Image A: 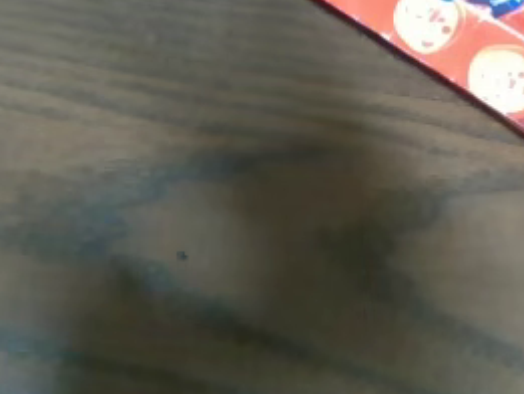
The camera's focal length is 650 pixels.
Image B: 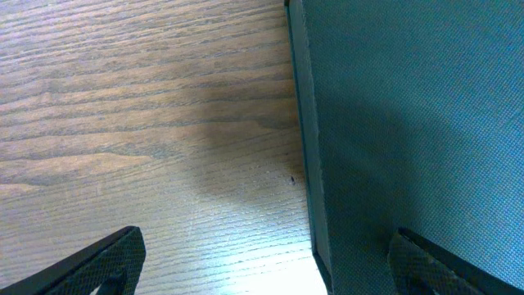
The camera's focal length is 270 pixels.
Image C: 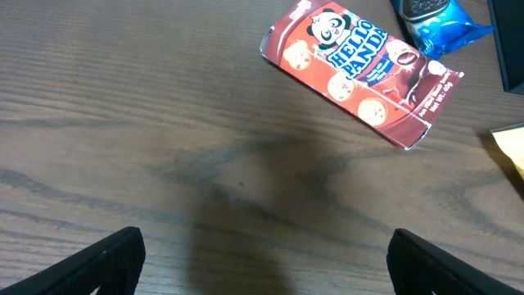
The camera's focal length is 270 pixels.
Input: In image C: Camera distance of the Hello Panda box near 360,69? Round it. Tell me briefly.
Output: I'd estimate 20 centimetres.
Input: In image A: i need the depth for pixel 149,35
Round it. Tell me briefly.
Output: It's about 23 centimetres away.
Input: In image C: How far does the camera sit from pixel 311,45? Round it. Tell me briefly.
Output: Maybe 20 centimetres.
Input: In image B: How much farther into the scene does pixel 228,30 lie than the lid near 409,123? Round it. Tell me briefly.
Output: Estimated 10 centimetres.
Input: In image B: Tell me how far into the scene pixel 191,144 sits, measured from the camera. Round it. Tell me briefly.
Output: Somewhere near 19 centimetres.
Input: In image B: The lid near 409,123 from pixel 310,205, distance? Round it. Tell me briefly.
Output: About 9 centimetres, straight-line.
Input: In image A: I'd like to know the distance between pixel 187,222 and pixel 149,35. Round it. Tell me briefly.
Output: 7 centimetres
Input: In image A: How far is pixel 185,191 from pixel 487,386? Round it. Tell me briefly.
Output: Approximately 11 centimetres.
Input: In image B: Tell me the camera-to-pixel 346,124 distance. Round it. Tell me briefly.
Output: About 10 centimetres.
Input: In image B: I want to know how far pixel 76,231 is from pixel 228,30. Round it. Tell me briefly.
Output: ~18 centimetres
